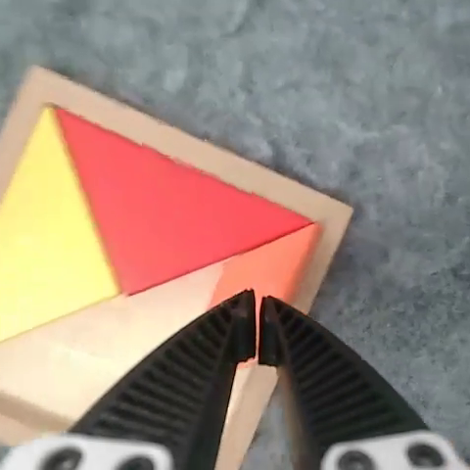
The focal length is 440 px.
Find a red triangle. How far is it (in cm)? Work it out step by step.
Location: (170, 220)
Edge pixels: (127, 292), (183, 165)
Size in the image = sqrt((183 - 127)^2 + (292 - 165)^2) = 139 px
Actual size: about 4.8 cm
Distance from the camera = focal length * actual size / size in the image = 440 * 4.8 / 139 = 15.2 cm
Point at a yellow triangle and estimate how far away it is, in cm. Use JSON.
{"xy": [40, 269], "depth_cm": 15.6}
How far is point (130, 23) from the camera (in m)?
0.164
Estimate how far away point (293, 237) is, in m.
0.156
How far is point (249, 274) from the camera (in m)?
0.157
